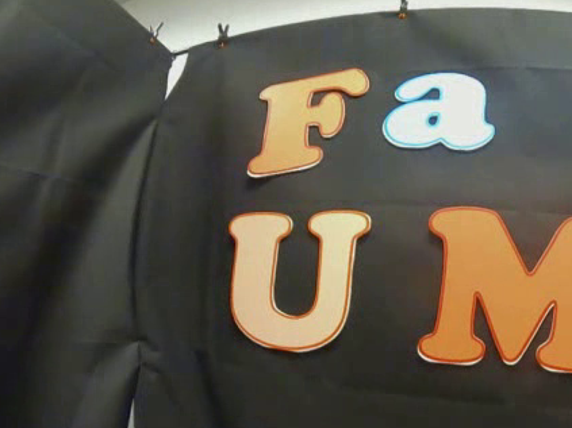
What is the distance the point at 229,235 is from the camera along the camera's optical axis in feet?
3.147

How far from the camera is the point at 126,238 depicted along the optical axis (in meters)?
1.016

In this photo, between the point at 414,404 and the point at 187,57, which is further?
the point at 187,57

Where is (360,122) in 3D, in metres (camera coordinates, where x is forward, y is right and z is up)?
(0.882, 0.145, 0.222)

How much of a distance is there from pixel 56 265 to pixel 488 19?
1143 millimetres

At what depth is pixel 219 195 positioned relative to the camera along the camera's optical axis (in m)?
1.007

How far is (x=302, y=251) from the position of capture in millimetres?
852

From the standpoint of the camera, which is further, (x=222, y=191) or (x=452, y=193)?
(x=222, y=191)

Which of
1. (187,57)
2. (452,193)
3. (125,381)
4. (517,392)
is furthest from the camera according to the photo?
(187,57)

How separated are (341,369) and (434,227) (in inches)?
13.58

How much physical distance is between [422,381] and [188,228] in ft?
2.149

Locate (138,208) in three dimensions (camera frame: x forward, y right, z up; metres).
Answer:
(1.069, -0.378, 0.030)

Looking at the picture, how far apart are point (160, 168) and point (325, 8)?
68.8cm

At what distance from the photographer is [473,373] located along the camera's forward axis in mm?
629

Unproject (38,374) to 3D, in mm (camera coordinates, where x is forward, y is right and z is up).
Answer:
(760, -554, -338)

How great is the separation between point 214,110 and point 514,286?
34.04 inches

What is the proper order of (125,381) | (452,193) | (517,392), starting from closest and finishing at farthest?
(517,392) < (452,193) < (125,381)

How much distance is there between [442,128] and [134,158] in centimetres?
75.8

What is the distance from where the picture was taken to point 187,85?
1.181m

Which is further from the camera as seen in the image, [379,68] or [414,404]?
[379,68]

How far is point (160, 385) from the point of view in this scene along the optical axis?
900 mm

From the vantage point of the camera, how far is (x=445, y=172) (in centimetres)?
76.4

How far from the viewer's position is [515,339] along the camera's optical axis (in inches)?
24.22
